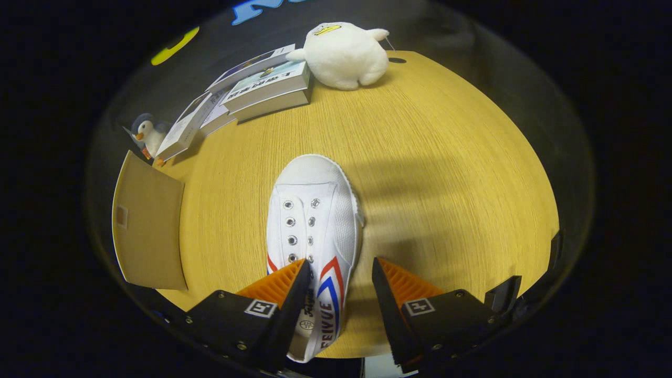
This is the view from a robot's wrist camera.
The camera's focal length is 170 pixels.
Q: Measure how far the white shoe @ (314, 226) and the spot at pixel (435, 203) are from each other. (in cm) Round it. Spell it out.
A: Thirteen centimetres
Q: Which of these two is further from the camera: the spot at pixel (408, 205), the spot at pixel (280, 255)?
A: The spot at pixel (408, 205)
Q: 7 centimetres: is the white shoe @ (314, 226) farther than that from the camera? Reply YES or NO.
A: YES
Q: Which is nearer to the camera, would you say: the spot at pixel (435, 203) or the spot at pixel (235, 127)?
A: The spot at pixel (435, 203)
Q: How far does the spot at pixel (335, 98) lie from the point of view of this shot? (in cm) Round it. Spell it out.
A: Twenty-five centimetres
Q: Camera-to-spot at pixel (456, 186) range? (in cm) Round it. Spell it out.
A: Seventeen centimetres
